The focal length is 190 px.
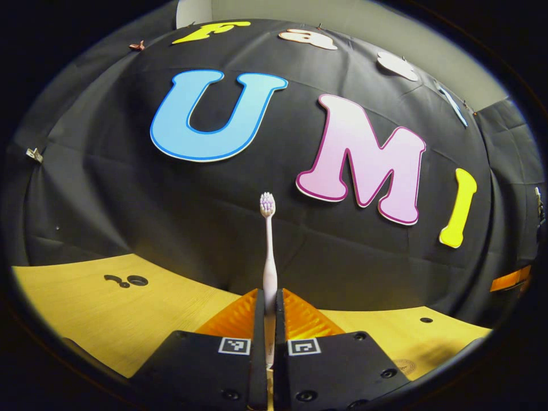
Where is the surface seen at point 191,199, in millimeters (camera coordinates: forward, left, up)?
(395, 192, 17)

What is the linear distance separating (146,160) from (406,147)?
2.291 feet

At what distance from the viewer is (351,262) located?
0.395 metres

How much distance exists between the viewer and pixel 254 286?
41.8 cm

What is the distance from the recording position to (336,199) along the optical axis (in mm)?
387

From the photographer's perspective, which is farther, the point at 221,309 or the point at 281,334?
the point at 221,309

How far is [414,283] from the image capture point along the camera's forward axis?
388mm

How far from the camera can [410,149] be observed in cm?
38.3

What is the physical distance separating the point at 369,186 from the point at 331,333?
0.392 metres

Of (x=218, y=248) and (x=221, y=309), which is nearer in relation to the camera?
(x=221, y=309)

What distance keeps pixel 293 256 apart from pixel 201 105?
475mm

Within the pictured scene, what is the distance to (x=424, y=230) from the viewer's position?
38.3 cm

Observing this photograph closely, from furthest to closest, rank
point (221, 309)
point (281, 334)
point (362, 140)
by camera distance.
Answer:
point (362, 140)
point (221, 309)
point (281, 334)

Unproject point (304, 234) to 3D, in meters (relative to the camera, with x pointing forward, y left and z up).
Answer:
(0.397, -0.068, -0.074)

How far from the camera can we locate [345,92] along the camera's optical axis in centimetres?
38.3

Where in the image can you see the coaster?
(406, 366)

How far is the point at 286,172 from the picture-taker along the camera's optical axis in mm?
388

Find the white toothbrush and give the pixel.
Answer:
[268,256]

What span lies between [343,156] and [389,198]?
16.2cm
